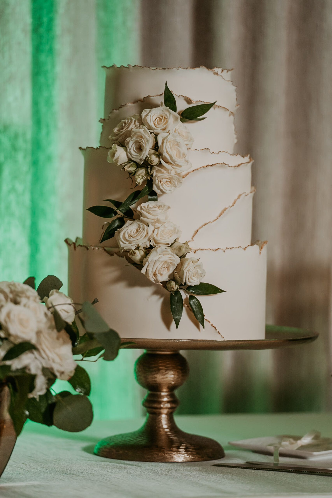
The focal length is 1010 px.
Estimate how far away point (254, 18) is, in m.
1.777
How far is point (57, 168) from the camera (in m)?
1.721
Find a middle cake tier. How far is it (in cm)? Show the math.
Location: (190, 203)
Endpoints: (84, 188), (251, 203)
Size in the image = √((251 - 84)² + (203 - 188)²) = 168 px
Actual size ≈ 22.6 cm
Distance = focal length × actual size / size in the image = 1010 × 22.6 / 168 = 135.9 cm
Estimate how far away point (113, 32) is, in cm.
174.0
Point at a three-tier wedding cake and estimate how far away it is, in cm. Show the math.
Location: (169, 211)
Endpoints: (158, 69), (180, 338)
Size in the image = √((180 - 158)² + (338 - 69)²) = 270 px
Actual size ≈ 35.6 cm
Distance = focal length × actual size / size in the image = 1010 × 35.6 / 270 = 133.2 cm
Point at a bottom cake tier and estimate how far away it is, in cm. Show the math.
Location: (152, 299)
Endpoints: (69, 287), (264, 300)
Size in the image = √((264 - 69)² + (300 - 287)²) = 195 px
Actual size ≈ 25.8 cm
Distance = focal length × actual size / size in the image = 1010 × 25.8 / 195 = 133.6 cm
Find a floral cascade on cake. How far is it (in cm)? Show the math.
Location: (151, 221)
Endpoints: (165, 83), (177, 326)
Size in the image = √((177 - 165)² + (326 - 83)²) = 243 px
Actual size ≈ 31.1 cm
Distance = focal length × actual size / size in the image = 1010 × 31.1 / 243 = 129.3 cm
